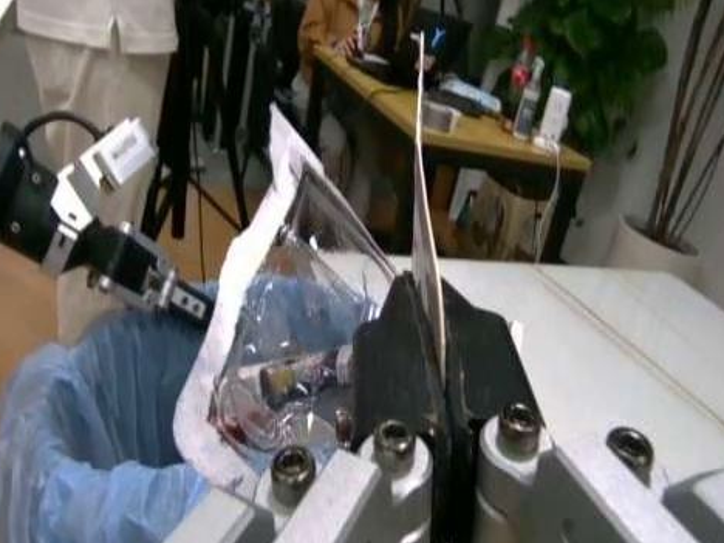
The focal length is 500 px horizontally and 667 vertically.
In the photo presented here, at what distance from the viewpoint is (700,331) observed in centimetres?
79.5

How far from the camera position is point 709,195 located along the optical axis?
7.851 ft

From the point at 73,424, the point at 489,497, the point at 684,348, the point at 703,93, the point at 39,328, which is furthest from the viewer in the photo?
the point at 703,93

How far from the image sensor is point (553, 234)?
1921mm

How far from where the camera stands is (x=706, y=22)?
2.238 meters

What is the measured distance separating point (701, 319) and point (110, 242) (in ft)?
2.978

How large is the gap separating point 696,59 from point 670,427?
2.228 meters

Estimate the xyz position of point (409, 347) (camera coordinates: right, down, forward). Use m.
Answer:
(0.011, 0.013, 0.117)

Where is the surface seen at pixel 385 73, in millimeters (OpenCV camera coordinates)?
(95, -592, 2035)

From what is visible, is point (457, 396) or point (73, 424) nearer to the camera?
point (457, 396)

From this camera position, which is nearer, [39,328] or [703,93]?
[39,328]

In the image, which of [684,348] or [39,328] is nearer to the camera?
[684,348]

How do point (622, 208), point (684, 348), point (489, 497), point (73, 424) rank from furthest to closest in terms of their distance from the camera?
point (622, 208)
point (684, 348)
point (73, 424)
point (489, 497)

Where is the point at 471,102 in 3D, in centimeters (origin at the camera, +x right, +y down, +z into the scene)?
(41.4, -47.9, 192.7)

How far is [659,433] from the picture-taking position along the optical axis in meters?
0.539

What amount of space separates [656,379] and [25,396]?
670 millimetres

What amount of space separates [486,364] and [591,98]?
2.794 metres

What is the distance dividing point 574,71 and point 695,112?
55.3cm

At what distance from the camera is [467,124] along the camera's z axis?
70.62 inches

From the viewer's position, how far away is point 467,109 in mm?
1887

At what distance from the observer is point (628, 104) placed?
2632mm

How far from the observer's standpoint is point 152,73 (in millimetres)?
994

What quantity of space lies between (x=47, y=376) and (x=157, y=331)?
85 millimetres
